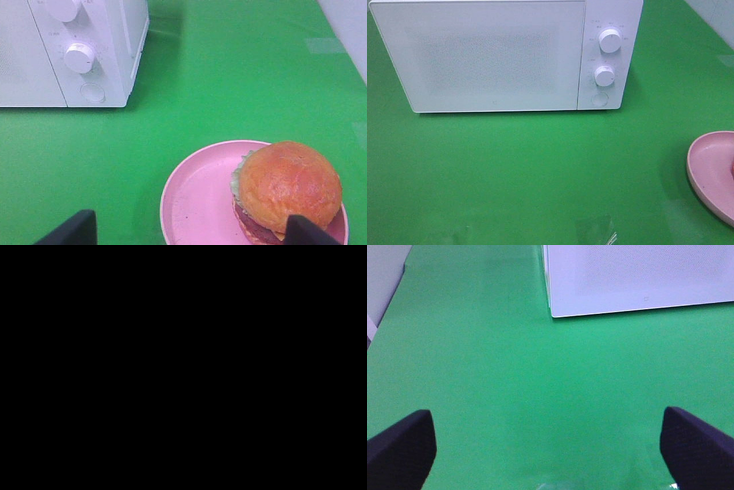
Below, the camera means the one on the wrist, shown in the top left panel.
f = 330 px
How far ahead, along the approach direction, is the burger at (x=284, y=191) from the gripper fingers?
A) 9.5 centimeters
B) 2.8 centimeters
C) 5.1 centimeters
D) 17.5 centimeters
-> D) 17.5 centimeters
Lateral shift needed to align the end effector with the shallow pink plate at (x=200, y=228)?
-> Right by 1.2 centimeters
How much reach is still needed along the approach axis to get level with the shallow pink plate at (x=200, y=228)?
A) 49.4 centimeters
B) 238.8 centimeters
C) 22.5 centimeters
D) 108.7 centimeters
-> C) 22.5 centimeters
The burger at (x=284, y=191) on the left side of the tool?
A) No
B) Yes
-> A) No
